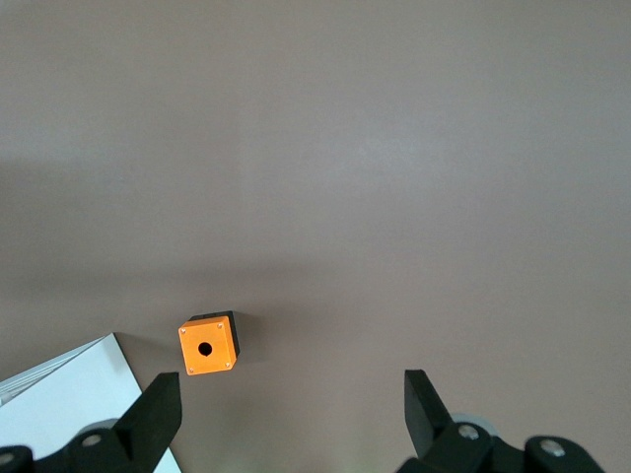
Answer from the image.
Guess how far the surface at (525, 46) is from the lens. It's 59.0 cm away.
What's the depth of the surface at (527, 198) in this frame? Approximately 61.5 cm.
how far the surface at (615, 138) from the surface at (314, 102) ~48.4 cm
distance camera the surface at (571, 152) I'd say 60.6 cm.
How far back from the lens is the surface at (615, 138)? It's 60.2 cm away.
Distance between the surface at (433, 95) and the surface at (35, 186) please 66.6 cm
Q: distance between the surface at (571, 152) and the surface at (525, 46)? Straight line: 18.1 cm.
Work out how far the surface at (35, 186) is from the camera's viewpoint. That's 62.7 cm.
